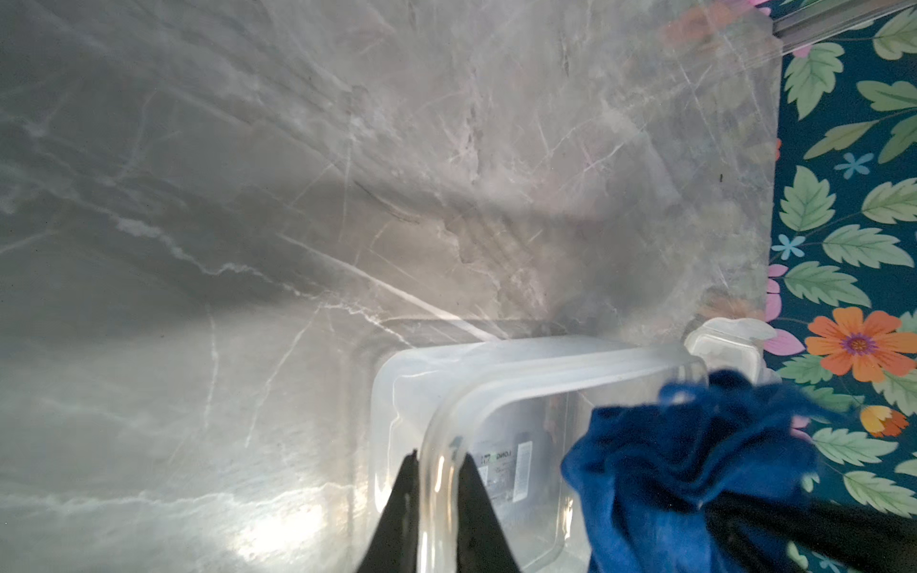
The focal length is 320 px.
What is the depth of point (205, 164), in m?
0.12
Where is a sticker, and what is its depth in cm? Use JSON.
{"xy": [523, 452], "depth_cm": 19.4}
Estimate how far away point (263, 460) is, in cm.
13.2
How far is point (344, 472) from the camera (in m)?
0.15
